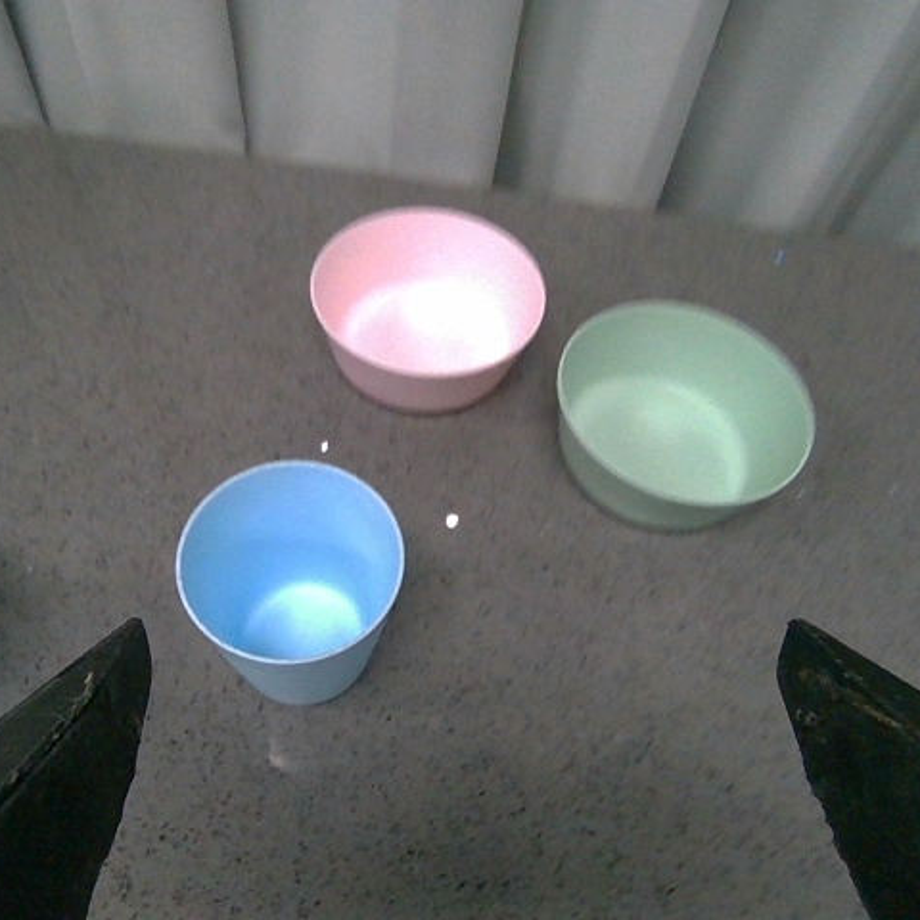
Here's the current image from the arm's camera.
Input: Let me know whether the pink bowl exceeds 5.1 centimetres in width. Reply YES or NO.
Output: YES
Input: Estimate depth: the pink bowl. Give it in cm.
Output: 43 centimetres
